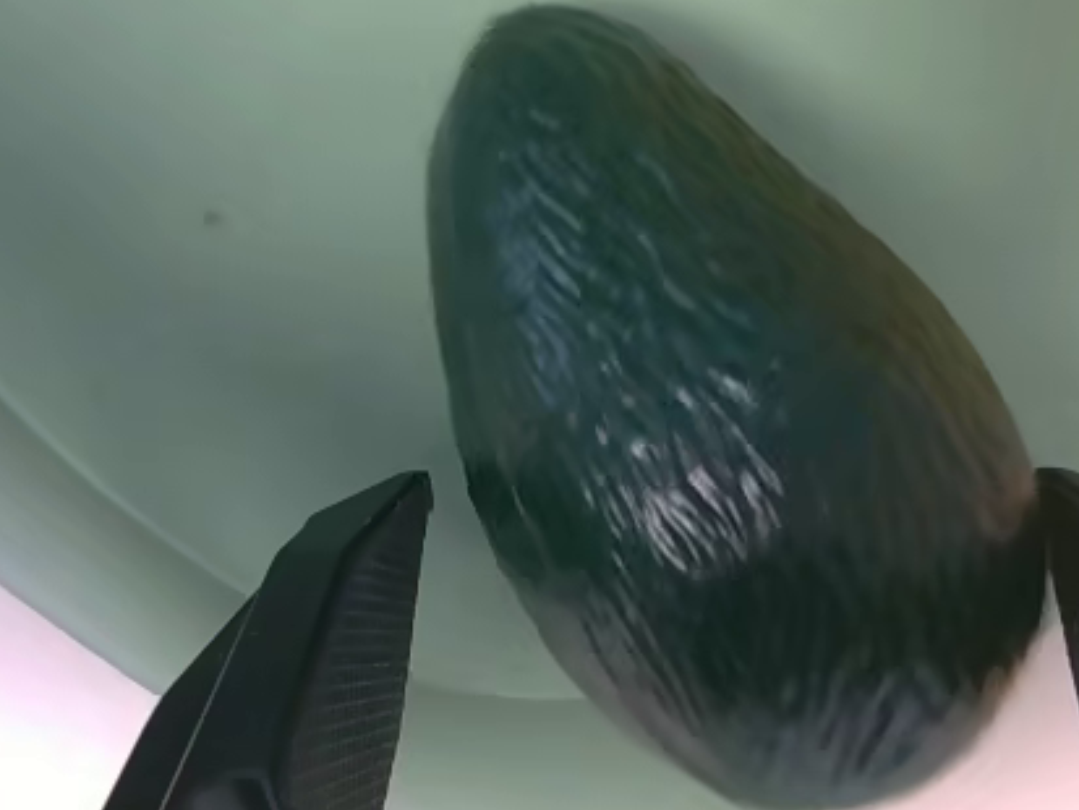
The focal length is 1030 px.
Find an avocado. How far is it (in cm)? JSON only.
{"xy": [748, 463], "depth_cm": 9.5}
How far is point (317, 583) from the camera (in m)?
0.096
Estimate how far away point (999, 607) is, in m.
0.106
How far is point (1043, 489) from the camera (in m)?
0.119
